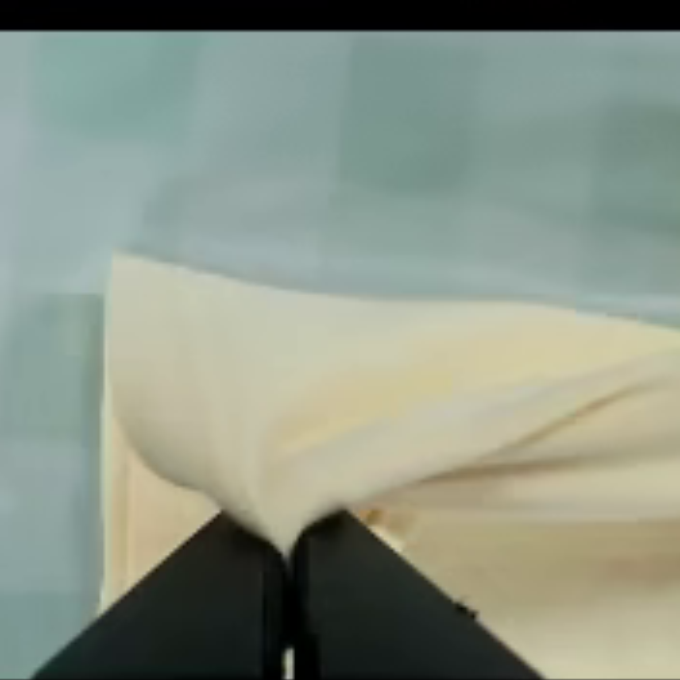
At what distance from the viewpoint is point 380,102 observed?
25.0 centimetres

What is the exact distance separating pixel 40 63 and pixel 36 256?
0.152 ft

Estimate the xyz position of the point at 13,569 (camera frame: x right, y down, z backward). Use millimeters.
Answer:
(-82, 58, -230)

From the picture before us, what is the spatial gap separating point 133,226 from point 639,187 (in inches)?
5.78

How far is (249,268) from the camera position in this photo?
0.794 ft

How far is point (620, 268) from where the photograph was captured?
10.89 inches

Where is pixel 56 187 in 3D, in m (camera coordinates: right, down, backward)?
(-0.069, -0.037, -0.225)

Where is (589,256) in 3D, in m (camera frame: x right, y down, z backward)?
(0.072, -0.024, -0.273)

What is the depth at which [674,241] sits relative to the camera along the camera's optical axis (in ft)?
0.92

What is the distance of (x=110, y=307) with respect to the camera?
0.23 meters

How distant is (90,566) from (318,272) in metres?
0.10

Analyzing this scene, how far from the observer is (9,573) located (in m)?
0.23

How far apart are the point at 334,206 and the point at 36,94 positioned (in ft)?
0.26

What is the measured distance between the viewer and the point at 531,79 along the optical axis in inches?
10.34

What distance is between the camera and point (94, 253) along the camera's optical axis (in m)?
0.23

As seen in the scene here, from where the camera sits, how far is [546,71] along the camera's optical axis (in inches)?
10.38

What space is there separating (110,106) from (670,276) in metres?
0.17

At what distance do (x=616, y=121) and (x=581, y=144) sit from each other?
0.043 ft
